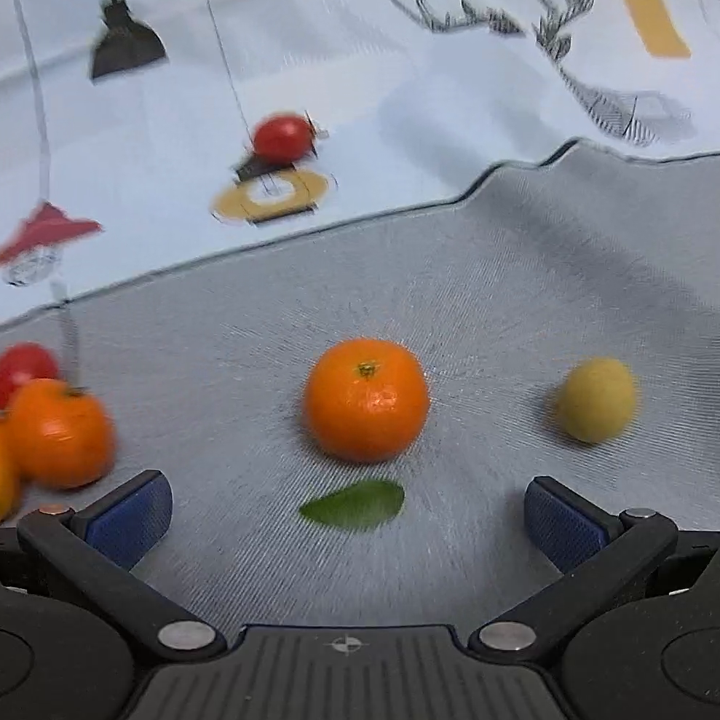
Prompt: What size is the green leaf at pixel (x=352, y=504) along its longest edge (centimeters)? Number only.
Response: 2.8

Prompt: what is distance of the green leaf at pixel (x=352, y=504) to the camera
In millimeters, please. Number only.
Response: 158

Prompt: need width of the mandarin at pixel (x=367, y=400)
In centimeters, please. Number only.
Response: 3.8

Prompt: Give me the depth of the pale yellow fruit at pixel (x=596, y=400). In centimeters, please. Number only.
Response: 15.6

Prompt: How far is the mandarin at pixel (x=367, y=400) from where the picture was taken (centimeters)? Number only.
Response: 15.7

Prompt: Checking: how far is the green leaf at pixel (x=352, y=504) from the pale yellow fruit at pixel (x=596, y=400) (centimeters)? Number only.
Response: 8.1

